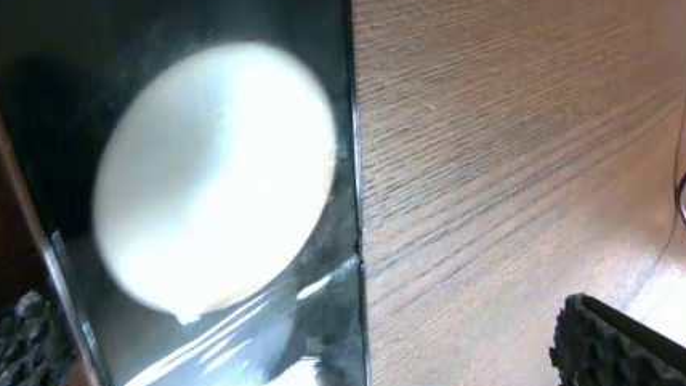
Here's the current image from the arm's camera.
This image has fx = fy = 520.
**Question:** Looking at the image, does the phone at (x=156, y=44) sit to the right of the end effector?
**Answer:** No

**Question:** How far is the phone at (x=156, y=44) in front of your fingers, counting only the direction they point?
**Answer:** 0.013 m

